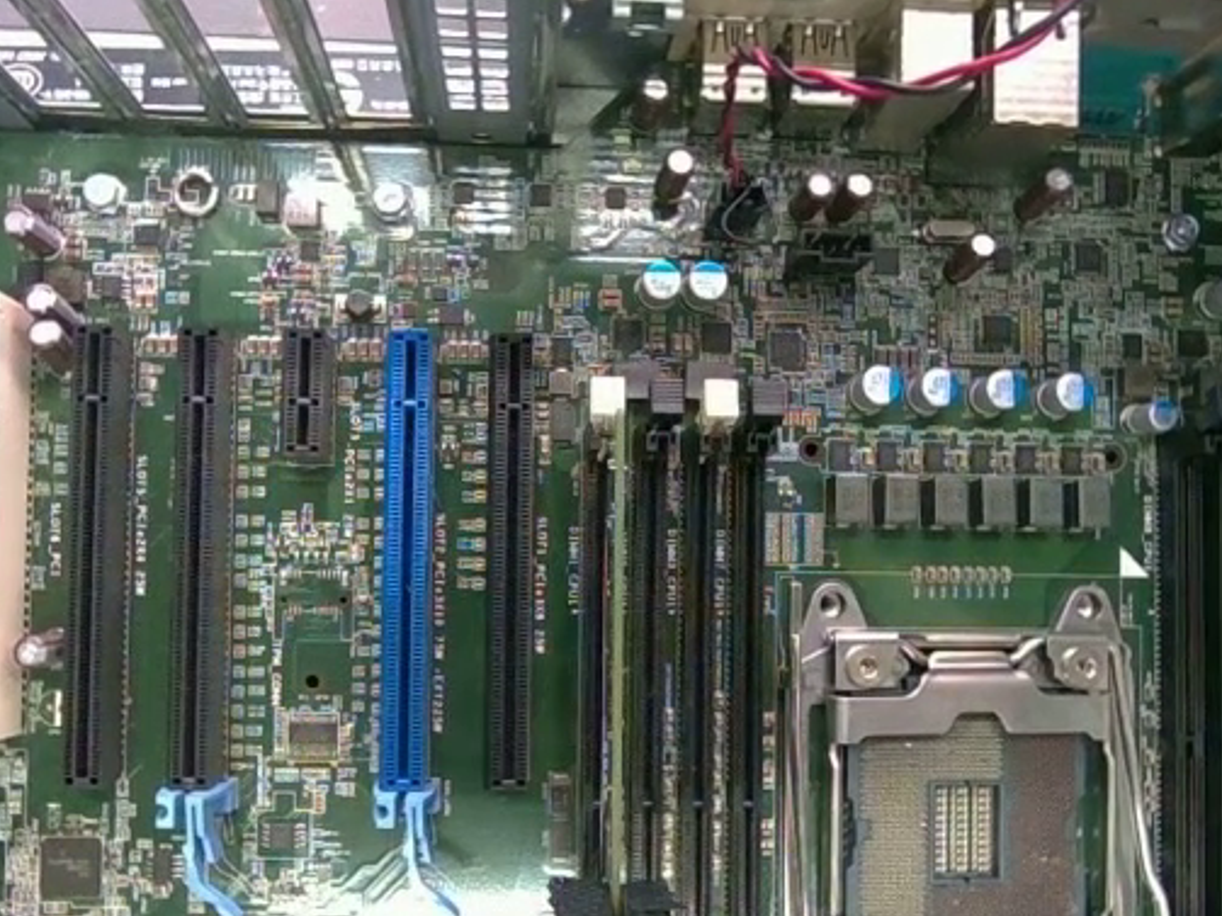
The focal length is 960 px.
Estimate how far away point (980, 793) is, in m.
0.20
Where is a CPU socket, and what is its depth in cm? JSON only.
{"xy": [965, 839], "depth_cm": 20.0}
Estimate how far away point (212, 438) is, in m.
0.20
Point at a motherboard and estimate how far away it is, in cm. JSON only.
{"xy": [387, 543], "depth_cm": 19.0}
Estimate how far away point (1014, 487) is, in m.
0.20
